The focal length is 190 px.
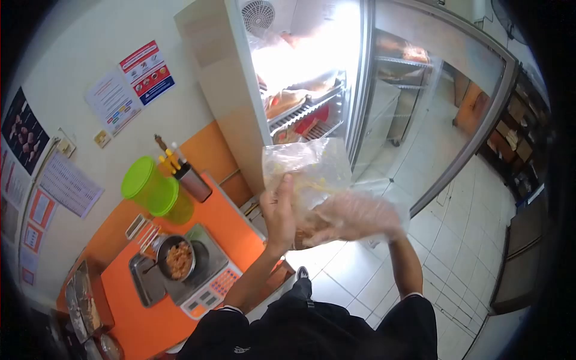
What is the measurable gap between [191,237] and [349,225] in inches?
27.18

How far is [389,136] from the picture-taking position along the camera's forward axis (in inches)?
67.50

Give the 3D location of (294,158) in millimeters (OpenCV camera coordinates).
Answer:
(27, -33, 296)

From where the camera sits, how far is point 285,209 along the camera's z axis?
264 mm

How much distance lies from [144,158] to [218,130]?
463mm

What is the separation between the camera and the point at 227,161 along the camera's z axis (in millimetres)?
1095

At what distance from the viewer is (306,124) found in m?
0.831

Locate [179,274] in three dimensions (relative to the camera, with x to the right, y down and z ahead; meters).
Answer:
(-0.393, 0.379, 0.588)

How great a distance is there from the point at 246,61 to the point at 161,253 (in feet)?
2.452

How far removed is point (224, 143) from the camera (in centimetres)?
101.6

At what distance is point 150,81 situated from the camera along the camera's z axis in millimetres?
644

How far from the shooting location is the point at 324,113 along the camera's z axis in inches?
32.87

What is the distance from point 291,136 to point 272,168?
1.728 feet

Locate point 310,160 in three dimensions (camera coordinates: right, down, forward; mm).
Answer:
(52, -29, 289)

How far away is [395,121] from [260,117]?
167.2cm

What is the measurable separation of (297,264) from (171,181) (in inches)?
54.51

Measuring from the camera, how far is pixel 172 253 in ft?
1.951

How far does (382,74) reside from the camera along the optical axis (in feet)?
2.131
